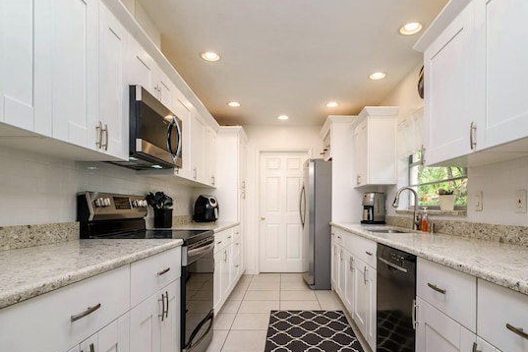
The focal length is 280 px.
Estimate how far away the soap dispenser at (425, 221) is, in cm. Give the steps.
Edges: (425, 207), (425, 232)
True span ~ 20.8 cm
Span in the image = 232 - 207 = 25 px
Distance = focal length * true span / span in the image = 280 * 20.8 / 25 = 233.0 cm
